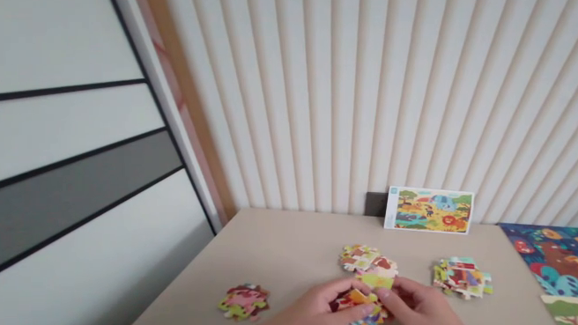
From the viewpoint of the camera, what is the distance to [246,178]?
62.3 cm

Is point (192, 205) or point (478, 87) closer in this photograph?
point (478, 87)

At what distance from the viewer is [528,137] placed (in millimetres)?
398

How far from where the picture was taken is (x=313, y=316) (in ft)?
0.957

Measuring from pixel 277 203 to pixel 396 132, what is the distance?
1.104 feet

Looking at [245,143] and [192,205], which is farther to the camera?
[192,205]

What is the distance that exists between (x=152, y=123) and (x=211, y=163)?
145 millimetres

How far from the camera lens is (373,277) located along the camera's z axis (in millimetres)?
328

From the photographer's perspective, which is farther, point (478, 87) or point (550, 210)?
point (550, 210)

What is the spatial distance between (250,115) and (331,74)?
174mm

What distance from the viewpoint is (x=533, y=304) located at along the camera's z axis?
30.4 cm

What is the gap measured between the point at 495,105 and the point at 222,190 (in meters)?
0.580

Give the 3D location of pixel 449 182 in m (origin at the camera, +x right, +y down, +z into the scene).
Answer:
(0.315, 0.049, 0.485)

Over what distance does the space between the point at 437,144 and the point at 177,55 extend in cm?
46.2

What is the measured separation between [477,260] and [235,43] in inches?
24.39

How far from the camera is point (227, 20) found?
1.507 ft

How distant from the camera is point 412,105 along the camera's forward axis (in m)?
0.436

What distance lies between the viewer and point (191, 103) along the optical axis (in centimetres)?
55.4

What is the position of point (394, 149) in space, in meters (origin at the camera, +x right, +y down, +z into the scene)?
(0.194, -0.034, 0.485)

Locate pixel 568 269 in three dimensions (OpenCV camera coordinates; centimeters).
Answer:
(48.5, 24.8, 35.1)

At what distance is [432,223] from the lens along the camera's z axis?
49.7 cm
